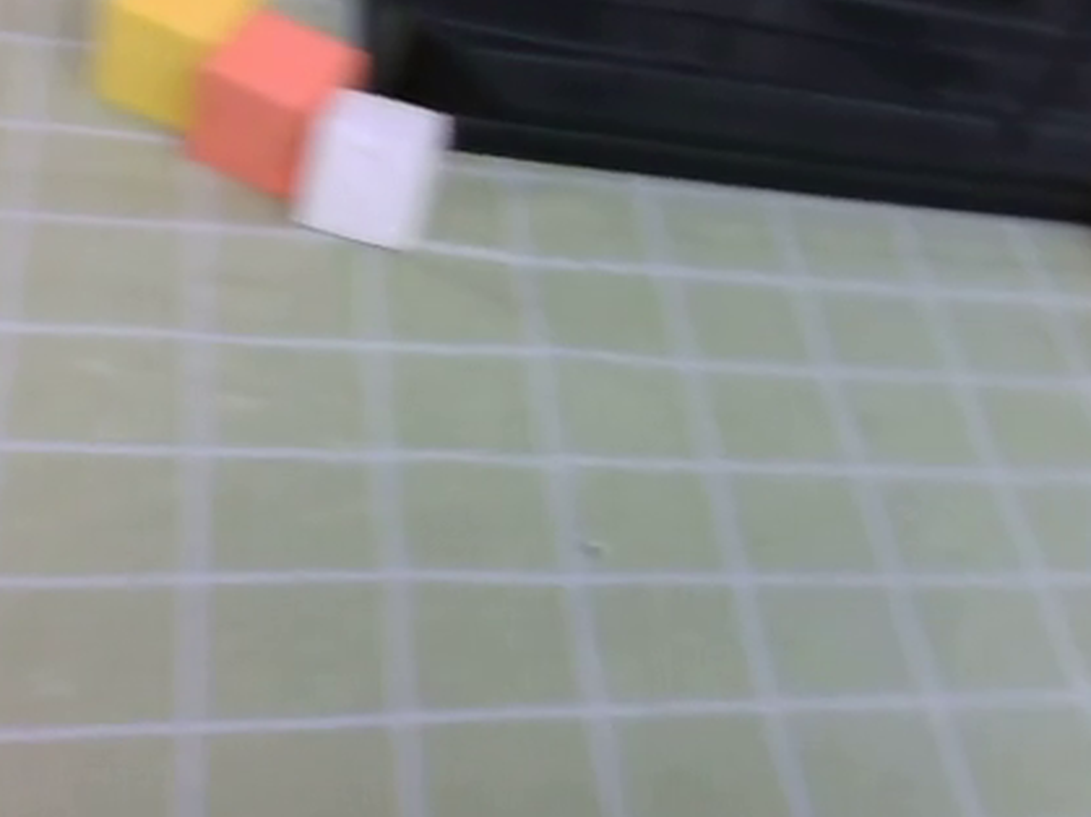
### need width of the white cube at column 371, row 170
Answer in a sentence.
The width across the white cube at column 371, row 170 works out to 1.5 in.

